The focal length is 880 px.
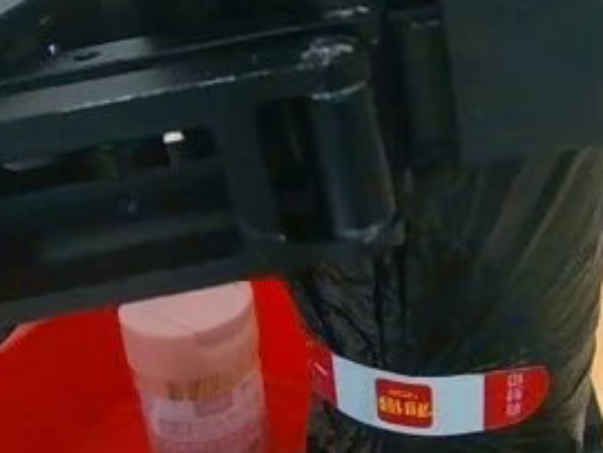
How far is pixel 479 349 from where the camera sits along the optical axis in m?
0.110

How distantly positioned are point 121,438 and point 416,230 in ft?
1.054

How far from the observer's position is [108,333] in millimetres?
401

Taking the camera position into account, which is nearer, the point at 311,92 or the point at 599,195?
the point at 311,92

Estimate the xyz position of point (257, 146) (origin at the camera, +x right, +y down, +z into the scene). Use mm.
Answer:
(-3, -7, 75)

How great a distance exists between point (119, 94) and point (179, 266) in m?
0.015

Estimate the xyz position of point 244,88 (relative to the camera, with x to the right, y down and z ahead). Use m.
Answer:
(-0.004, -0.011, 0.072)

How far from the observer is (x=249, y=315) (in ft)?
1.100

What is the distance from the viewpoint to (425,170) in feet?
0.304

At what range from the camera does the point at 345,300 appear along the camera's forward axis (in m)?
0.110

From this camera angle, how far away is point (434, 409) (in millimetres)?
117

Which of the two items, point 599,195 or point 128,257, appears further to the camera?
point 599,195

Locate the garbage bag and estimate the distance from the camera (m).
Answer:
(470, 277), 0.103 m

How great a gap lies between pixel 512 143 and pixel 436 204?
13 mm

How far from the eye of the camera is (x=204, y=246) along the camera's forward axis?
0.075 m

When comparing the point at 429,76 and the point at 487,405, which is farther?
the point at 487,405

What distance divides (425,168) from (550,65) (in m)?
0.017

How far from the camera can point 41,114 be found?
0.077 meters
